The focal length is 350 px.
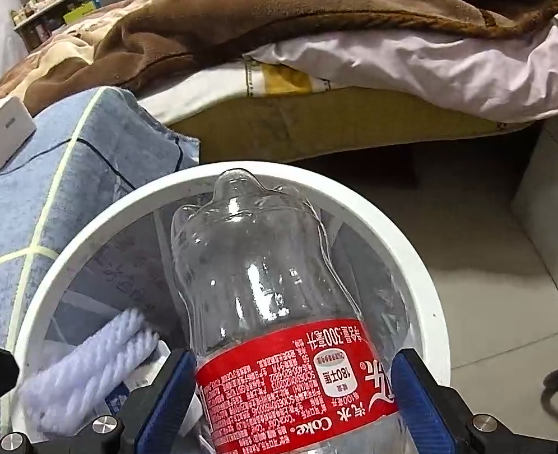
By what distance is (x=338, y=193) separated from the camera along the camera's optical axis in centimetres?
18.7

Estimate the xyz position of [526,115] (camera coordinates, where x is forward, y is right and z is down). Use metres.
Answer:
(0.467, 0.425, -0.209)

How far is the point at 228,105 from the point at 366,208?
17.48 inches

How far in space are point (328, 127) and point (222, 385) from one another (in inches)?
22.31

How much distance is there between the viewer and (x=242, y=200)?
115 mm

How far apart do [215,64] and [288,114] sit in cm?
18.1

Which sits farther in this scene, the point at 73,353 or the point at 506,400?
the point at 506,400

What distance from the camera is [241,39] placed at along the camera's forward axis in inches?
22.09

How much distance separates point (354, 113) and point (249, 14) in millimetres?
255

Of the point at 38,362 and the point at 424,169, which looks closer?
the point at 38,362

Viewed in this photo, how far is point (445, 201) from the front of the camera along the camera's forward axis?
79.9 centimetres

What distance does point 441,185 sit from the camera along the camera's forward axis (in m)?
0.83

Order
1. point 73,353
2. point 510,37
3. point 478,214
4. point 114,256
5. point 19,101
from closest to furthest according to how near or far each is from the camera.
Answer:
point 73,353
point 114,256
point 19,101
point 510,37
point 478,214

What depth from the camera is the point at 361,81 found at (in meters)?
0.52

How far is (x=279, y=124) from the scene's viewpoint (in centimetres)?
58.6

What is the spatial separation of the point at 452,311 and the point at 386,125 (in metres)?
0.39

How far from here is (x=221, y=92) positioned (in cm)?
55.2

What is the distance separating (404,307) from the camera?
0.15m

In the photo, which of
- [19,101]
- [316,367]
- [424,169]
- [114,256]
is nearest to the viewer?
[316,367]

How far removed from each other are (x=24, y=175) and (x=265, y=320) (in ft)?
1.17

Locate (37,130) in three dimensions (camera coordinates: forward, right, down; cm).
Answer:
(38.3, -33.4, -14.5)

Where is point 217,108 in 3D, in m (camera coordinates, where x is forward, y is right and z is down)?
(0.555, -0.103, -0.202)

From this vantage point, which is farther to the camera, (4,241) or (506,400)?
(506,400)
